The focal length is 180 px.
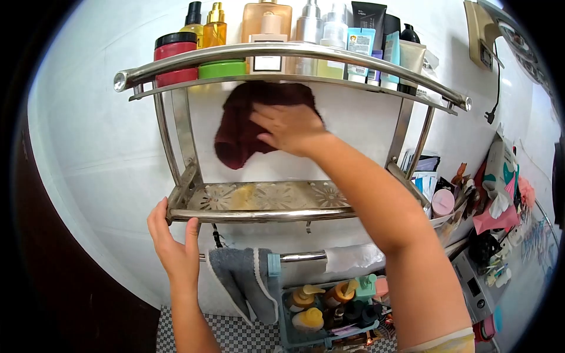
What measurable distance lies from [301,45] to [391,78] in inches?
5.97

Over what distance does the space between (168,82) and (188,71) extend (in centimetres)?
2.8

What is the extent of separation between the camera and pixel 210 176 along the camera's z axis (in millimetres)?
367

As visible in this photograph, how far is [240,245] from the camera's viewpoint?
1.631 feet

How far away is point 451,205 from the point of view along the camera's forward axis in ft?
1.19

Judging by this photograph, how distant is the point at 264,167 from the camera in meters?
0.37

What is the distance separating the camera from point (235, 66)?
17.5 centimetres

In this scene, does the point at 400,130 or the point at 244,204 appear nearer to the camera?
the point at 244,204

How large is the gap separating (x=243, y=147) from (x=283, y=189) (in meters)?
0.11

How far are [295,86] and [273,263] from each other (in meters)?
0.30

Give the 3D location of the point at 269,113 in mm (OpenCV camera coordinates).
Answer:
(-36, -112, 274)

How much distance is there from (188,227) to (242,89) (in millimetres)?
225

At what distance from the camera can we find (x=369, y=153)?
37.8 cm

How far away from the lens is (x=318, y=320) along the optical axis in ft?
1.44

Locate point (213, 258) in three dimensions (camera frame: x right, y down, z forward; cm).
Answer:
(-15.3, 14.5, 30.7)

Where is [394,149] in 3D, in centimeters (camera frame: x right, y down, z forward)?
(24.3, -8.0, 37.7)

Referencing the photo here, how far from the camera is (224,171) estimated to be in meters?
0.36

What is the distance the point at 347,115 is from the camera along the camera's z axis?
0.32m

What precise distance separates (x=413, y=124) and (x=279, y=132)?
309 millimetres
